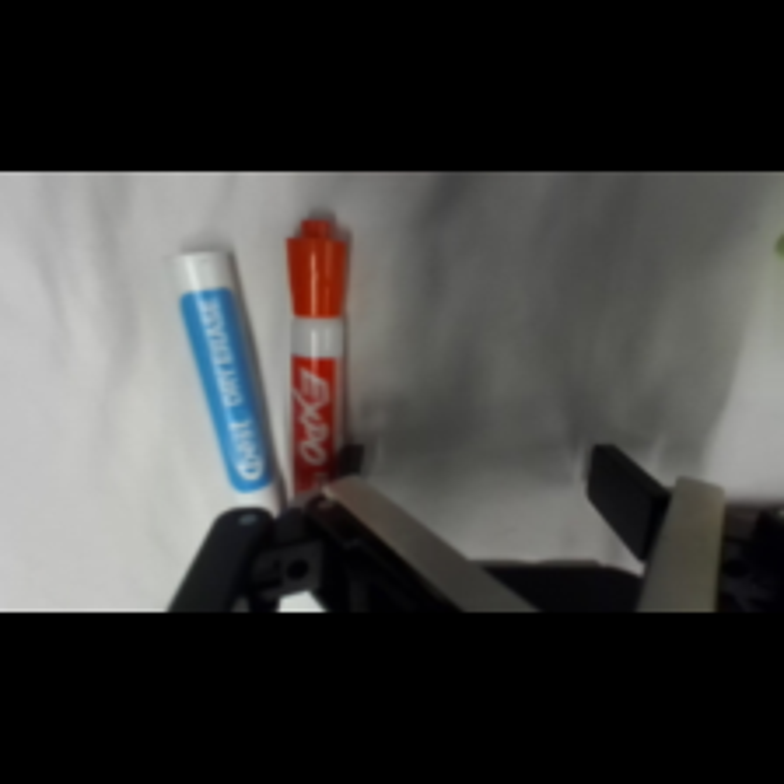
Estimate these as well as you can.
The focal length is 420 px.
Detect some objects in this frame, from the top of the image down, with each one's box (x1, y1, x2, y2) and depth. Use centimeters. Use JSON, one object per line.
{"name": "red dry erase marker", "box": [287, 220, 346, 497], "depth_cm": 12.1}
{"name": "blue dry erase marker", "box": [175, 252, 280, 514], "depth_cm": 12.3}

